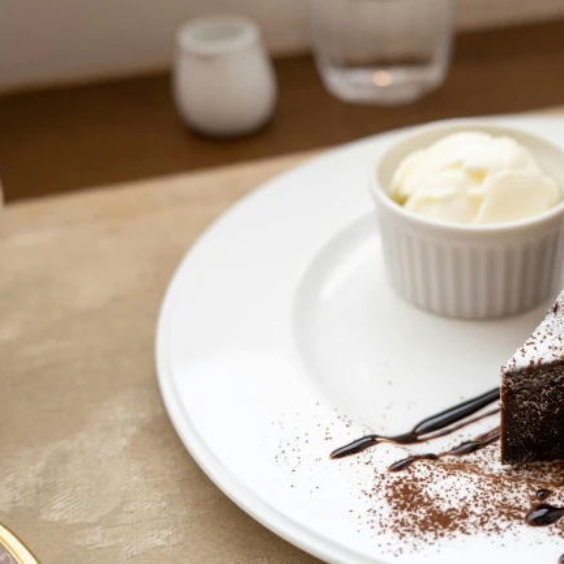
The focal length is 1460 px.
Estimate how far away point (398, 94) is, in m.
0.655
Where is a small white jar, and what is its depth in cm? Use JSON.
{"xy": [223, 76], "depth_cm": 60.2}
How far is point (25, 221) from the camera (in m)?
0.553
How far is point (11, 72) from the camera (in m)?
0.663
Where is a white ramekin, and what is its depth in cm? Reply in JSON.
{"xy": [471, 248], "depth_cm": 48.9}
